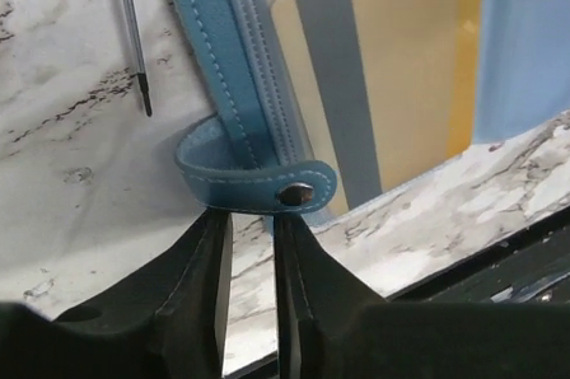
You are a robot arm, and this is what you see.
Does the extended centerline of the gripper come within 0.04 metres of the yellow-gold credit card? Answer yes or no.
no
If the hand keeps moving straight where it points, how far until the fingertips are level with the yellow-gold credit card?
0.021 metres
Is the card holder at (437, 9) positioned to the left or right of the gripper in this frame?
right
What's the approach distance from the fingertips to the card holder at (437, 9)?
0.028 metres
